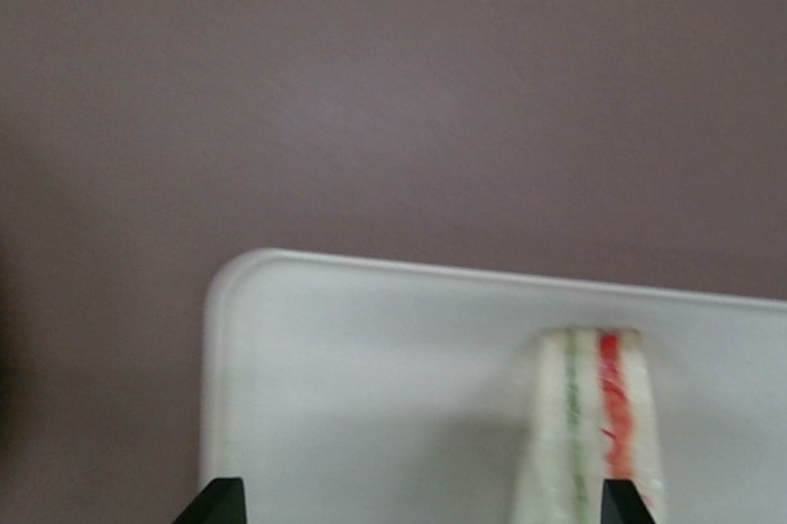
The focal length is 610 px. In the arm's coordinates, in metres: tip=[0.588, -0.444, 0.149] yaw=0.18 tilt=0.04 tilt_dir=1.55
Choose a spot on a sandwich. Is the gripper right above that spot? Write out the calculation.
Sandwich: at (580, 481)
Going straight down, the gripper lands at: (445, 360)
Error right in the picture ≈ 0.061 m
Error up in the picture ≈ -0.045 m
Picture right, in the arm's axes = (cos(yaw), sin(yaw)) = (cos(0.18), sin(0.18)) = (0.984, 0.179)
Picture up, in the arm's axes = (-sin(yaw), cos(yaw)) = (-0.179, 0.984)
Move = error right * picture right + error up * picture up = 0.061 * (0.984, 0.179) + (-0.045) * (-0.179, 0.984) = (0.068, -0.033) m
Goal = tip + move = (0.588, -0.444) + (0.068, -0.033) = (0.656, -0.477) m
Length of the move = sqrt(0.068^2 + (-0.033)^2) = 0.076 m
Lined up (within 0.02 m)? 0.076 >= 0.02, so no
